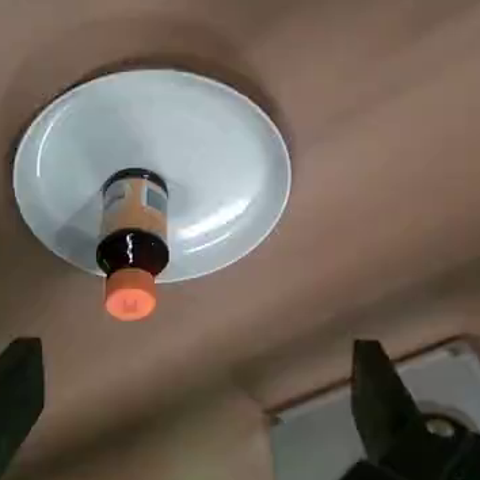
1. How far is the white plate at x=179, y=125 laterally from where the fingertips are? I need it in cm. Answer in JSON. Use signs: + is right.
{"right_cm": -2.7}
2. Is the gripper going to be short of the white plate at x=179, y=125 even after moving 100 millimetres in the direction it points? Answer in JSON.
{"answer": true}
